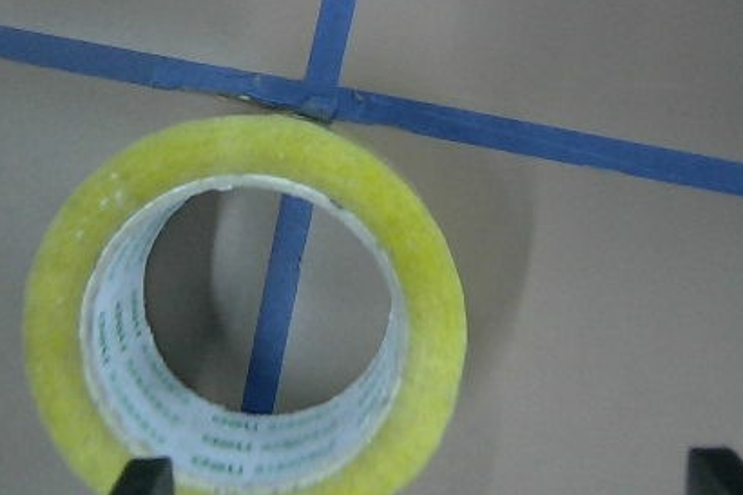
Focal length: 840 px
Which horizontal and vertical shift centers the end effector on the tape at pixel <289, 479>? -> 3.1 centimetres left; 3.0 centimetres down
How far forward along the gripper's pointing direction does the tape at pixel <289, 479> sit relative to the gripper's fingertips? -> 5.7 centimetres
